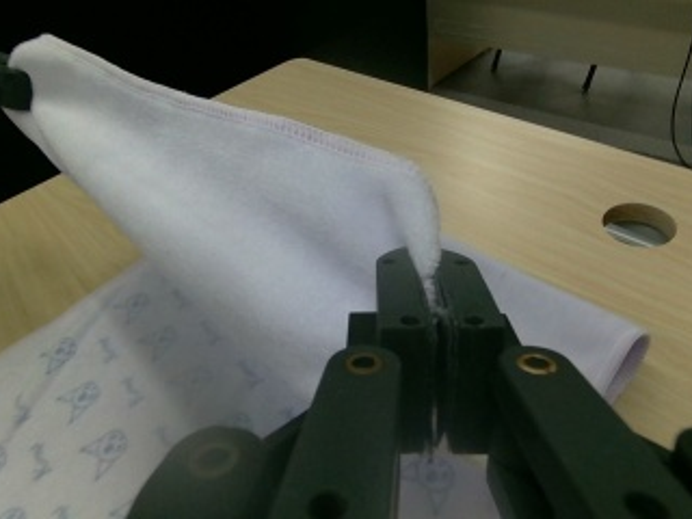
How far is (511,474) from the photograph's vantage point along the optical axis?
6.8 cm

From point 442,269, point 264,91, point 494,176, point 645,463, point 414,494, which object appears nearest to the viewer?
point 645,463

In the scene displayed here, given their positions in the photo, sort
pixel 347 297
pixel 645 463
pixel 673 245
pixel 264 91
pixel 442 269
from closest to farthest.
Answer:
pixel 645 463
pixel 442 269
pixel 347 297
pixel 673 245
pixel 264 91

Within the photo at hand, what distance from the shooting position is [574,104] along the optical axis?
1.67 m

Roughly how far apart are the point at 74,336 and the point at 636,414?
39.2 centimetres

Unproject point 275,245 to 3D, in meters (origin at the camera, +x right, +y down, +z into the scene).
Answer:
(-0.021, -0.004, 0.142)

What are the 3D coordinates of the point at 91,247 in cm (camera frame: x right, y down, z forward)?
(-23.9, -1.1, 45.9)

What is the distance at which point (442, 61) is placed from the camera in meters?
1.94

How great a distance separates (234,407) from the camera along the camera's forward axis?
0.30m

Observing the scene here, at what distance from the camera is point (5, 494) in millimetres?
293

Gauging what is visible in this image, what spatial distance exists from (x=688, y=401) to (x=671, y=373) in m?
0.02

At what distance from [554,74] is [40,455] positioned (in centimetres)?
206.4

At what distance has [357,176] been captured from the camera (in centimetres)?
12.9

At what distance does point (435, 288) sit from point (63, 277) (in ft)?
1.42

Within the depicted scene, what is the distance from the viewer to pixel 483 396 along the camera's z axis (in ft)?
0.25

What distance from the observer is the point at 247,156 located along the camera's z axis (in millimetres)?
162

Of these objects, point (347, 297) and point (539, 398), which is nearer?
point (539, 398)

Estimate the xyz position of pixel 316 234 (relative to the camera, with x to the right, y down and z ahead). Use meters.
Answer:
(-0.008, -0.007, 0.133)

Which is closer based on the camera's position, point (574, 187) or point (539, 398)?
point (539, 398)

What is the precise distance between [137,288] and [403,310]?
14.48 inches

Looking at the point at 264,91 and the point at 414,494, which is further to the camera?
the point at 264,91

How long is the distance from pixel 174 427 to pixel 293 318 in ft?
0.69

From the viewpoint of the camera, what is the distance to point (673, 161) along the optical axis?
1.33 m
